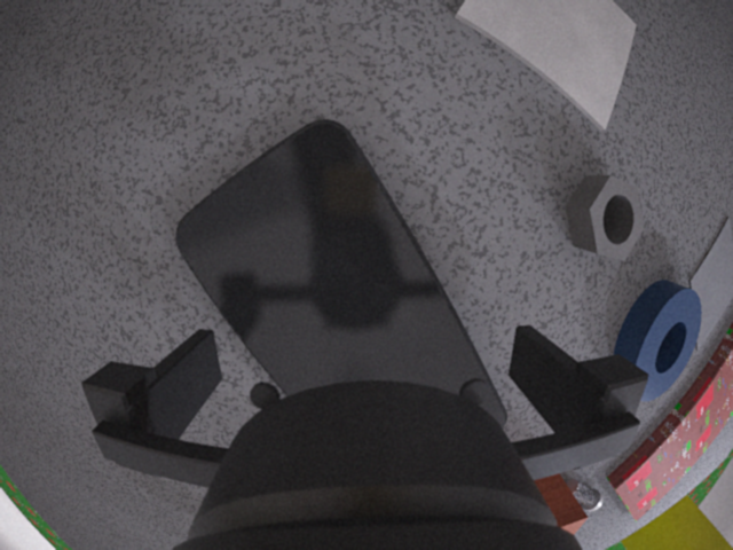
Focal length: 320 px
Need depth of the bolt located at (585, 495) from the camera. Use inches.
5.9 in

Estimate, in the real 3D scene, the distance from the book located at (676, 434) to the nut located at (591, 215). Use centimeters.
23.2 cm

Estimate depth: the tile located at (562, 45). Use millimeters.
94 mm

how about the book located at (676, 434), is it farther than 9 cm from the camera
yes

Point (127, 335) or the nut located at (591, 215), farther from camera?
point (127, 335)

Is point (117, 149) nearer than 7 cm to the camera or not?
no

